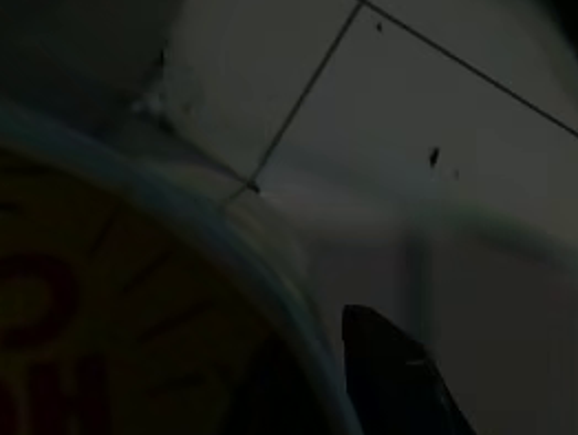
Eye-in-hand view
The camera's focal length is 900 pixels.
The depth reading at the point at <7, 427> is 103 millimetres.
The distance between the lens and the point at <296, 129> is 670 millimetres.
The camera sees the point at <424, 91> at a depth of 644 millimetres.
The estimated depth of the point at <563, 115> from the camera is 635 millimetres.
